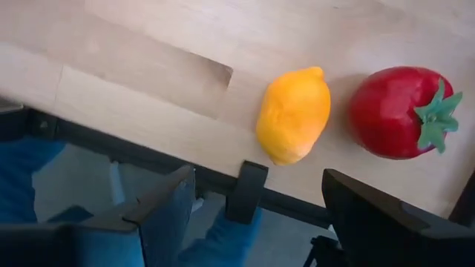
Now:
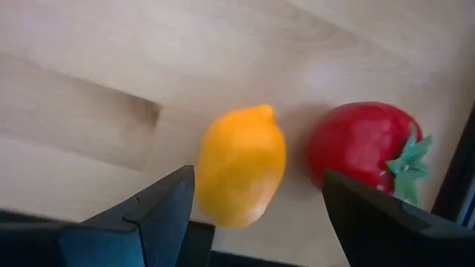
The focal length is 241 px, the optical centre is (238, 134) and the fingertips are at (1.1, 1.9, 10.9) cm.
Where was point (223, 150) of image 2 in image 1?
[281, 100]
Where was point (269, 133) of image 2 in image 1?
[318, 88]
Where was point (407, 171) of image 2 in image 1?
[435, 122]
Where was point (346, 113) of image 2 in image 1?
[384, 73]
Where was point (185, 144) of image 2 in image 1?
[249, 100]
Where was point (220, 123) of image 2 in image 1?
[279, 80]
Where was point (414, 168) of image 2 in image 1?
[441, 120]
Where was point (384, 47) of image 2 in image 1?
[430, 22]
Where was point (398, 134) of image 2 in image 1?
[428, 89]
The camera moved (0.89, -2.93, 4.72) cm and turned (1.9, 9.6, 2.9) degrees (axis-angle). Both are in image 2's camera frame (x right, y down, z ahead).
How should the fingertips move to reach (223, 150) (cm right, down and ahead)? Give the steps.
In image 1: (281, 100)
Lens distortion: small
With the camera's turn undone = (281, 100) rotated by (-1.9, -9.6, -2.9) degrees = (239, 107)
Disparity in y = 107 - 150 = -43 px
Pixels from centre = 107 - 134 = -27 px
Depth = (focal length × move down - pixels from centre × move ahead) / disparity = (241 × (-2.93) - (-27) × 4.72) / (-43) = (-706.13 - (-127.44)) / (-43) = -578.69 / (-43) = 13.5 cm
Right of the camera = (x - centre x) × depth / focal length = (223 - 238) × 13.5 / 241 = -0.8 cm
Down from the camera = (y - centre y) × depth / focal length = (150 - 134) × 13.5 / 241 = 0.9 cm
From the fingertips = (right, down, depth) - fingertips = (-0.8, 0.9, 13.5) - (1.1, 1.9, 10.9) = (-1.9, -1.0, 2.6) cm
Between the fingers? no
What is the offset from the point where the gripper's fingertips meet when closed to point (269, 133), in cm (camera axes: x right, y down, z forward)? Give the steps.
In image 1: (318, 88)
Lens distortion: small
With the camera's turn undone = (318, 88) rotated by (-1.9, -9.6, -2.9) degrees = (273, 95)
Disparity in y = 95 - 133 = -38 px
Pixels from centre = 95 - 134 = -39 px
Depth = (focal length × move down - pixels from centre × move ahead) / disparity = (241 × (-2.93) - (-39) × 4.72) / (-38) = (-706.13 - (-184.08)) / (-38) = -522.05 / (-38) = 13.7 cm
Right of the camera = (x - centre x) × depth / focal length = (269 - 238) × 13.7 / 241 = 1.8 cm
Down from the camera = (y - centre y) × depth / focal length = (133 - 134) × 13.7 / 241 = -0.1 cm
From the fingertips = (right, down, depth) - fingertips = (1.8, -0.1, 13.7) - (1.1, 1.9, 10.9) = (0.7, -2.0, 2.8) cm
Between the fingers? no
